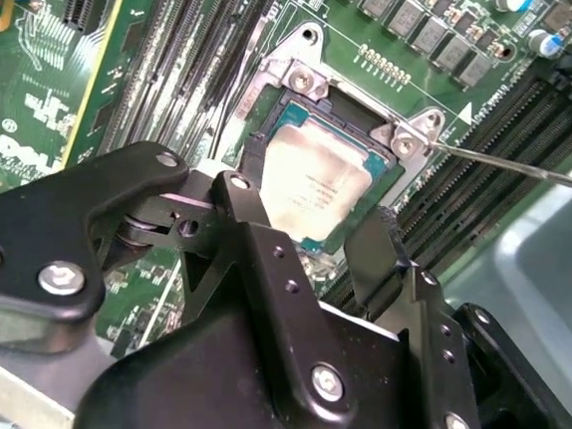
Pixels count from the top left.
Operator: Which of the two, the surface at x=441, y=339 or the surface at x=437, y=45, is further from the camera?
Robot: the surface at x=437, y=45
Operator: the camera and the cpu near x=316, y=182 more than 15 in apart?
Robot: no
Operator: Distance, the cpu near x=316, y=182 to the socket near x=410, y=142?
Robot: My estimate is 1.5 in.
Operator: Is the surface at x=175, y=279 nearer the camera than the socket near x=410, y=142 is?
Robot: no
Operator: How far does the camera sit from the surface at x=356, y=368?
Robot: 3.0 in or so.
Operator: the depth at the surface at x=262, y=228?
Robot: 3.6 in or so.
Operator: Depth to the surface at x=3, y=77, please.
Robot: 5.6 in from the camera.
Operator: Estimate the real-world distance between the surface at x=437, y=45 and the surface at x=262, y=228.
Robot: It comes to 3.7 in.
